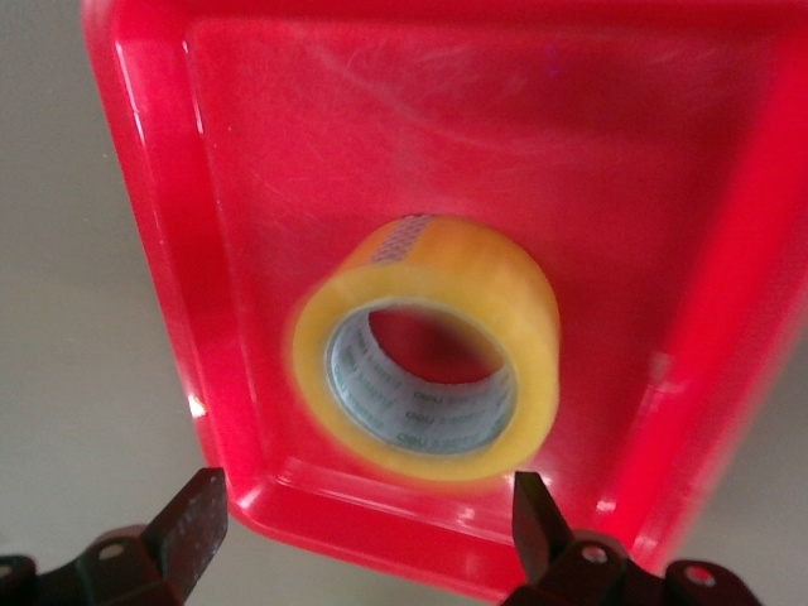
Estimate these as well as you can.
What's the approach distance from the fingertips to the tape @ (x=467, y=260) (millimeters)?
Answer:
Close to 22 millimeters.
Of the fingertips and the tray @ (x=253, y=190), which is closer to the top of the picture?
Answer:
The tray @ (x=253, y=190) is closer to the top edge than the fingertips.
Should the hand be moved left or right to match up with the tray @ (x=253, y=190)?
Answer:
Left, I think.
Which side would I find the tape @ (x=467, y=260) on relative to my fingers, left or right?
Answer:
Right!
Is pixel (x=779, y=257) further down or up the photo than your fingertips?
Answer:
Pixel (x=779, y=257) is further up in the photo.
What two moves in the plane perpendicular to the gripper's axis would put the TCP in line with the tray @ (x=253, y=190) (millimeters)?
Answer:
It's 61 millimeters to the left and 106 millimeters up in the gripper's frame.
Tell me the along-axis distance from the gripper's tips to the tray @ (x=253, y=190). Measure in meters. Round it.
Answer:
Around 0.08 meters to go.
